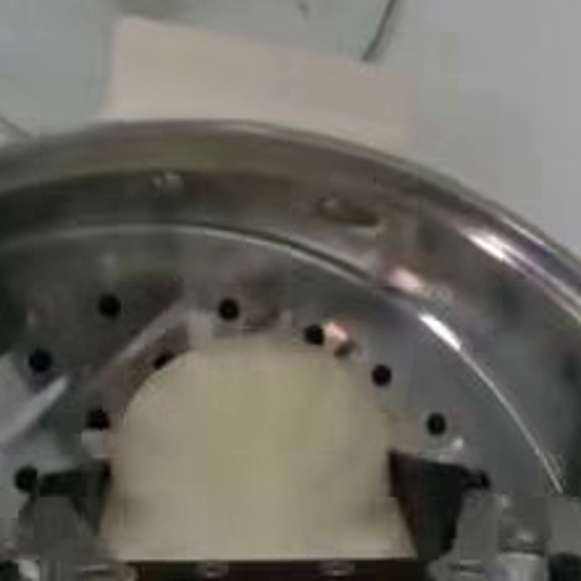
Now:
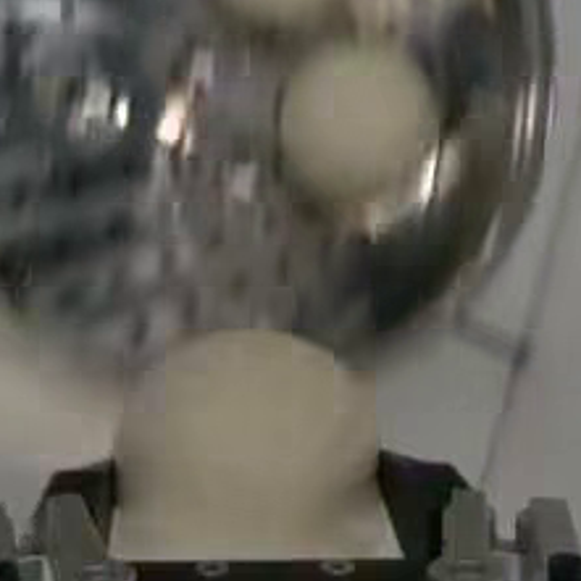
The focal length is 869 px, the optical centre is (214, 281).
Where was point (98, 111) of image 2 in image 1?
out of view
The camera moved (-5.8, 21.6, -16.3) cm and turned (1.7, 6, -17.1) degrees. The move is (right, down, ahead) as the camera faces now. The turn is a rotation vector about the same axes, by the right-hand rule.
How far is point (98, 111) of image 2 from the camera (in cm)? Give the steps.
In image 1: out of view, so can't triangulate
Estimated depth ≈ 36.9 cm
